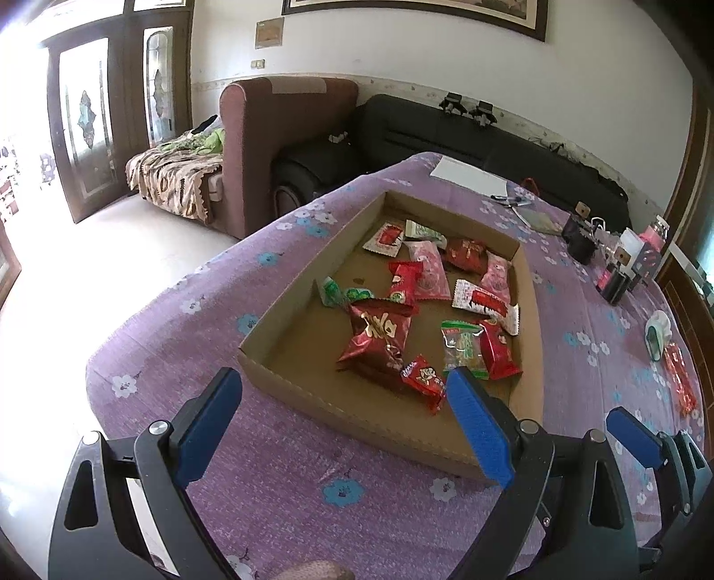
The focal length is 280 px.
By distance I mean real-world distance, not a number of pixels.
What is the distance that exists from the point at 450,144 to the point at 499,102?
48.7cm

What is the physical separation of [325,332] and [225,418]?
0.136 meters

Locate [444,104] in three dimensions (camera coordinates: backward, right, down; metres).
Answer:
(-1.273, 0.592, -1.115)

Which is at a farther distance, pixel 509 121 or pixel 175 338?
pixel 509 121

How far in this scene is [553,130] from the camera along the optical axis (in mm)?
1070

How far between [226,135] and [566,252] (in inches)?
54.41

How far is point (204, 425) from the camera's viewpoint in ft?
0.239

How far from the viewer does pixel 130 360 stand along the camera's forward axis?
0.544ft

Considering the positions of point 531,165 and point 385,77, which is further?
point 385,77

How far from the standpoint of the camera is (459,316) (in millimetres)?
246

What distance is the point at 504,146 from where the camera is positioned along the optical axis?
1166 millimetres

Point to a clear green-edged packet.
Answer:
[464,350]

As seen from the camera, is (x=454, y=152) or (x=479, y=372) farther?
(x=454, y=152)

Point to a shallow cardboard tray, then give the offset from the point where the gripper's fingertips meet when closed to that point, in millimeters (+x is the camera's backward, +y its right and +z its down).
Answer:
(286,321), offset (-77, -44, -13)

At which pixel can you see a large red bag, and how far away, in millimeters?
(377,341), 186 millimeters

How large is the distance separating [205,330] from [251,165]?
1227 mm

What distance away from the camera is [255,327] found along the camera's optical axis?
0.172m

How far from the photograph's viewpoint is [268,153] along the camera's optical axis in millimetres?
1206

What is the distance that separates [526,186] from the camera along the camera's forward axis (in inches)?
38.81

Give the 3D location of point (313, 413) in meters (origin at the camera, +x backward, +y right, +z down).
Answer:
(-0.158, -0.019, 0.074)
